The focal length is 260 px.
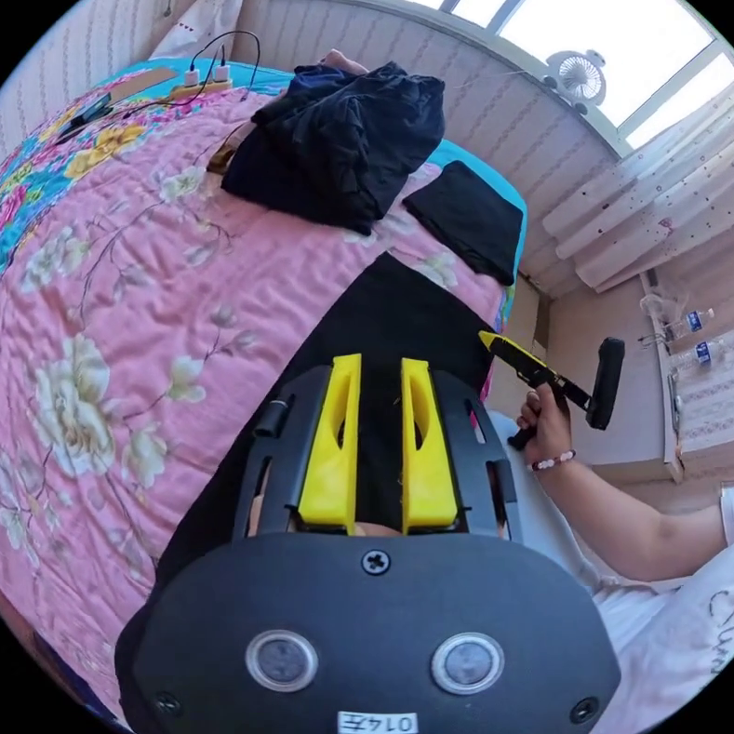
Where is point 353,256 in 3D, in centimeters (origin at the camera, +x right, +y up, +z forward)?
(-2.3, 16.4, 36.7)

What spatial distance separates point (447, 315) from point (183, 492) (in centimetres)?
40.9

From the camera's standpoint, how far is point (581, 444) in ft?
2.92

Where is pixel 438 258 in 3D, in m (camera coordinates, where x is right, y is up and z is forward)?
(0.121, 0.187, 0.414)

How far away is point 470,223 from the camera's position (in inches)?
18.16

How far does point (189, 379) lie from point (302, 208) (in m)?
0.29

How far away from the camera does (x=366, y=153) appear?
1.056 feet

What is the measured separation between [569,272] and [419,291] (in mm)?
1570

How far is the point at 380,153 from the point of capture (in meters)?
0.35

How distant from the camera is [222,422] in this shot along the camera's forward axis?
0.25 m

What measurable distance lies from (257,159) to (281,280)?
0.21 metres

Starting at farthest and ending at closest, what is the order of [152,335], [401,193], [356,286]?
[401,193] → [356,286] → [152,335]

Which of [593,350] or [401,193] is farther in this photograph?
[593,350]

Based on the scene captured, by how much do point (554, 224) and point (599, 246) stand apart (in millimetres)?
276

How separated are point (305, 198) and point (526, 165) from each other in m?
1.33

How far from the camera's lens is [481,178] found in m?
0.54

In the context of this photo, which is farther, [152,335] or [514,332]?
[514,332]

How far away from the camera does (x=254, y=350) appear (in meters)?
0.28

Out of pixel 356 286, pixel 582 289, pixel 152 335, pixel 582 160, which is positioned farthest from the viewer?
pixel 582 289

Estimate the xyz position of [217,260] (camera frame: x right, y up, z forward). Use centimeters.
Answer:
(-20.5, 14.2, 30.5)

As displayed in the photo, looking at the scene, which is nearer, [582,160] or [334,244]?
[334,244]

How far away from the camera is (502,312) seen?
18.28 inches

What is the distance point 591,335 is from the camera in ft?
3.54
